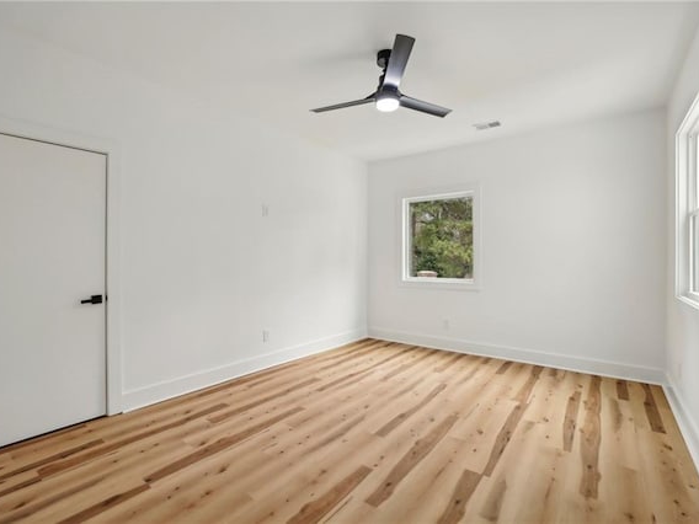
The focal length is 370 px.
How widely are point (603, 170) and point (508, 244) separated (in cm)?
122

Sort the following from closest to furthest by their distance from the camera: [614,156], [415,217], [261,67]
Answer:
[261,67], [614,156], [415,217]

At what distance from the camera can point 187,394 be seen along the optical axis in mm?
3364

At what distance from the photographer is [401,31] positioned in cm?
239

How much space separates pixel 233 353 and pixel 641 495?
3336 mm

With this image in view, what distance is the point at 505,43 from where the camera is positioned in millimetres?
2506

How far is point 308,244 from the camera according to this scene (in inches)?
185

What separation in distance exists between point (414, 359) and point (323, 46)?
3420mm

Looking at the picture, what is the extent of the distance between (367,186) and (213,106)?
106 inches

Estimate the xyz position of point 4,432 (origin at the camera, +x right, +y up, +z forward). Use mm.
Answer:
(-2240, -1108, 2448)

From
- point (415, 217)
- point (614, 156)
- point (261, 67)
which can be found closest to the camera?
point (261, 67)

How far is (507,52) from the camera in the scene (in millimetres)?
2608

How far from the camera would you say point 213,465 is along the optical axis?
87.3 inches

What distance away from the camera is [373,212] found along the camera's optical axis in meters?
5.67

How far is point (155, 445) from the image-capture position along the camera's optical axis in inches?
96.8

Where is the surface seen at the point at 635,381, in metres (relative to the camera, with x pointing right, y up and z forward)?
(2.83, -1.19, 3.57)

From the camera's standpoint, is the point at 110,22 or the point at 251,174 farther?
the point at 251,174

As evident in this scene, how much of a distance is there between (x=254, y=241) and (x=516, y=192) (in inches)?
122

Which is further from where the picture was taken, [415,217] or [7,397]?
[415,217]

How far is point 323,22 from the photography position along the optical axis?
2323 mm

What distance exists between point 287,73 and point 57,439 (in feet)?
10.2

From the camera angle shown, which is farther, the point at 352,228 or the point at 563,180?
the point at 352,228

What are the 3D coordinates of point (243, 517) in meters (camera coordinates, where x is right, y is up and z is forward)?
(-0.50, -1.22, 1.77)
